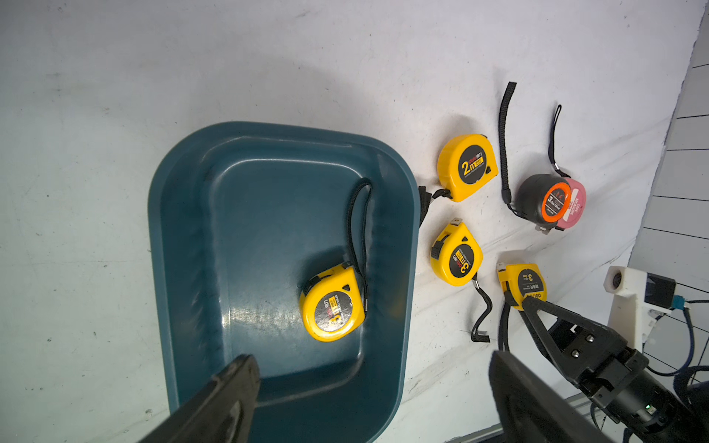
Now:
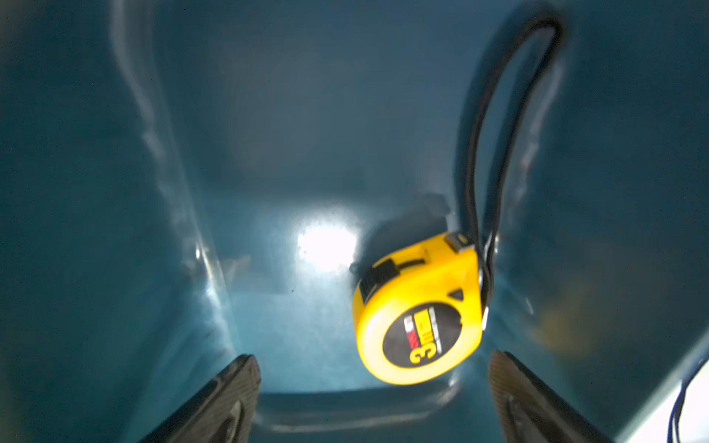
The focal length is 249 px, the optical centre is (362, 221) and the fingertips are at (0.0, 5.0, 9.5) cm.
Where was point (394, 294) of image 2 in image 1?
[318, 289]
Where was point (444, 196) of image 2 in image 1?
[341, 246]
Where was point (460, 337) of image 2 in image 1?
[352, 310]
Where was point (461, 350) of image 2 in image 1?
[354, 317]
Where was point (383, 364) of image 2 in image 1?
[316, 327]
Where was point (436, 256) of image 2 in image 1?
[336, 271]
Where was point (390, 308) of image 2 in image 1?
[316, 296]
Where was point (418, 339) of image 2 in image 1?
[331, 311]
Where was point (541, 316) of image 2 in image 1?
[392, 302]
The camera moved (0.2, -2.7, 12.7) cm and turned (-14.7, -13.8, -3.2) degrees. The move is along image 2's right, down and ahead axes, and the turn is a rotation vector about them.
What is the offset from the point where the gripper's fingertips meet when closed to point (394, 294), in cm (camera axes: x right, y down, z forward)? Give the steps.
Same point in image 1: (318, 289)
Lens distortion: small
With the camera's turn undone = (318, 289) rotated by (14.7, 13.8, 3.2) degrees = (377, 222)
Shift in y = 222 - 294 = -72 px
Pixels from centre = 222 - 221 = 1 px
Depth = (focal length * move down - pixels from centre * move ahead) / shift = (249 * (-2.7) - 1 * 12.7) / (-72) = (-672.3 - 12.7) / (-72) = -685 / (-72) = 9.5 cm
Right of the camera ≈ 1.2 cm
Down from the camera ≈ 2.6 cm
Offset = (right, down, depth) - fingertips = (1.2, 2.6, 9.5) - (0.0, 5.0, 9.5) = (1.2, -2.4, 0.0) cm
Between the fingers? no
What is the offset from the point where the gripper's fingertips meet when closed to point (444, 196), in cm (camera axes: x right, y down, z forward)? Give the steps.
Same point in image 1: (341, 246)
Lens distortion: small
With the camera's turn undone = (341, 246) rotated by (14.7, 13.8, 3.2) degrees = (402, 182)
Shift in x = 402 - 444 = -42 px
Pixels from centre = 402 - 362 = 40 px
Depth = (focal length * move right - pixels from centre * move ahead) / shift = (249 * 0.2 - 40 * 12.7) / (-42) = (49.8 - 508) / (-42) = -458.2 / (-42) = 10.9 cm
Right of the camera = (x - centre x) * depth / focal length = (444 - 362) * 10.9 / 249 = 3.6 cm
Down from the camera = (y - centre y) * depth / focal length = (196 - 221) * 10.9 / 249 = -1.1 cm
Offset = (right, down, depth) - fingertips = (3.6, -1.1, 10.9) - (0.0, 5.0, 9.5) = (3.6, -6.1, 1.4) cm
Between the fingers? no
